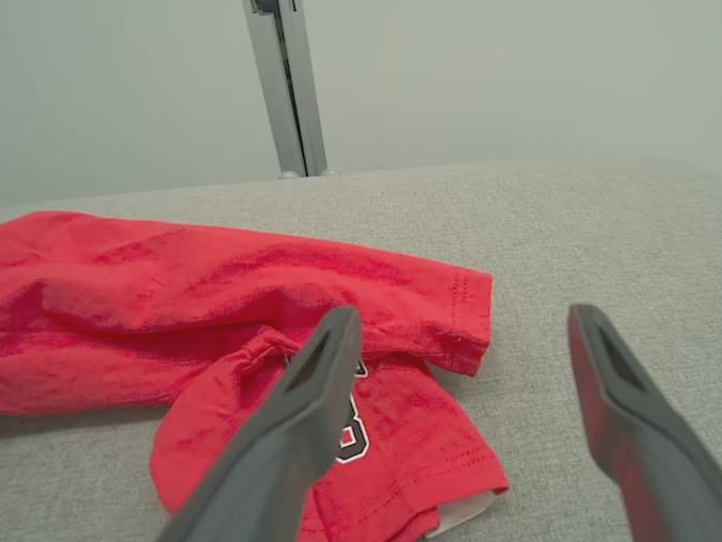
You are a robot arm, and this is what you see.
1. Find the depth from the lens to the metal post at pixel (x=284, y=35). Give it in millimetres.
770 millimetres
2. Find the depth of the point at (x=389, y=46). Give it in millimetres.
765 millimetres
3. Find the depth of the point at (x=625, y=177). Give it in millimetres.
451 millimetres
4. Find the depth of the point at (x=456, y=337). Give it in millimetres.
228 millimetres
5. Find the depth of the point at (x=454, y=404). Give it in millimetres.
222 millimetres
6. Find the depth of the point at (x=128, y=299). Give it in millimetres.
261 millimetres
